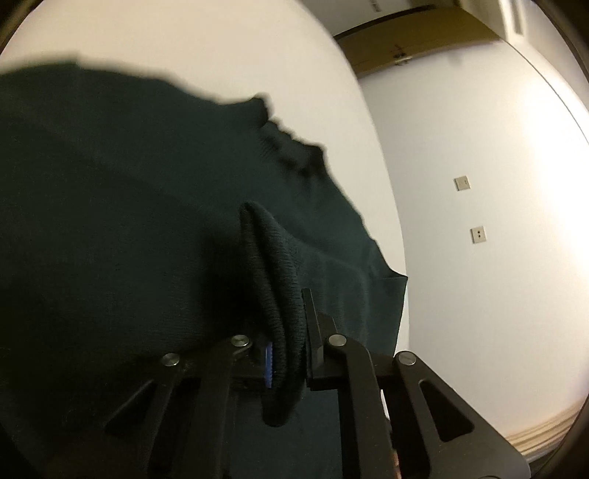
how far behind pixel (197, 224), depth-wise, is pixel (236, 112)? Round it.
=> 4 centimetres
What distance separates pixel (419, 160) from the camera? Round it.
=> 146 centimetres
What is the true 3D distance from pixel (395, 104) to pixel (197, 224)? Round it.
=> 218 centimetres
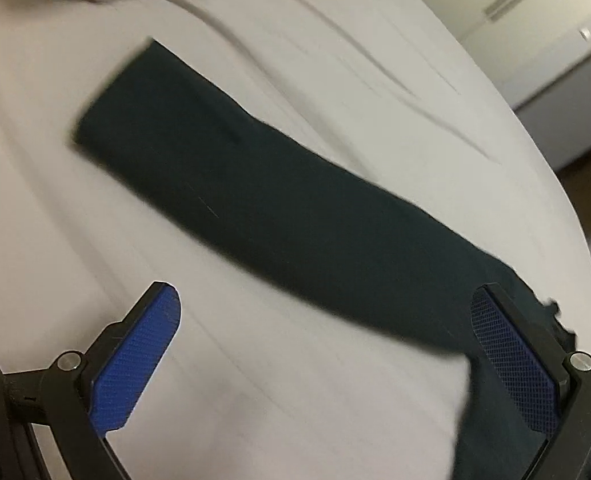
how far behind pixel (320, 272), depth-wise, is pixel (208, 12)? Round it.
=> 6 centimetres
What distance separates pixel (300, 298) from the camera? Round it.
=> 23 centimetres
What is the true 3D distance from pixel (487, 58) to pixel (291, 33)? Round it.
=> 227 centimetres
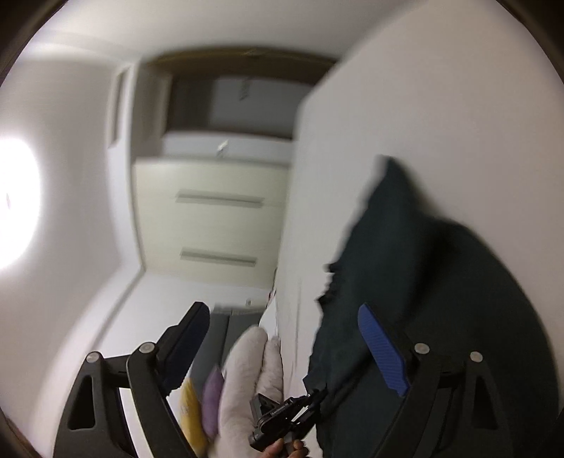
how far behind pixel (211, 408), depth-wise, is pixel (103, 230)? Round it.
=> 145 centimetres
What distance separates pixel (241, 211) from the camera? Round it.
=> 256 centimetres
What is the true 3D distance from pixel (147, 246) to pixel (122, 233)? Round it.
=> 44 centimetres
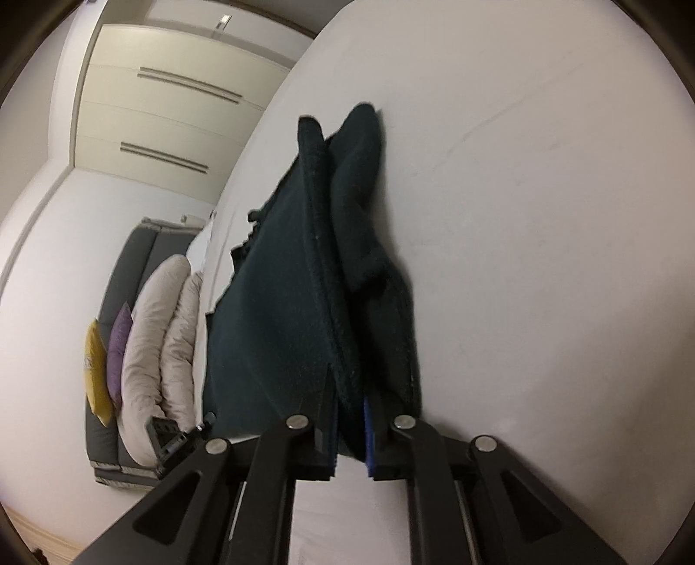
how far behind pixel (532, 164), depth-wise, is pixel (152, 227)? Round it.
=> 171 centimetres
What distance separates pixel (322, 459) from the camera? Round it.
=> 7 centimetres
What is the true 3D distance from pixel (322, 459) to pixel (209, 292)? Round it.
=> 91 centimetres
